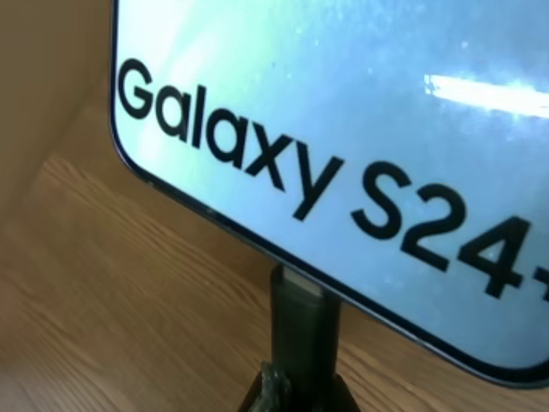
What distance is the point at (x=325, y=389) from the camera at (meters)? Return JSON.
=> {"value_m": 0.081}
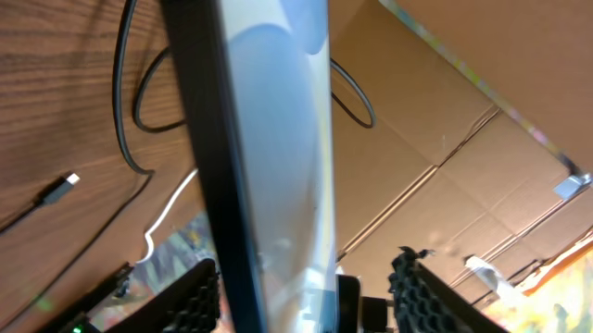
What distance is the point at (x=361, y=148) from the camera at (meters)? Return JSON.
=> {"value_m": 0.864}
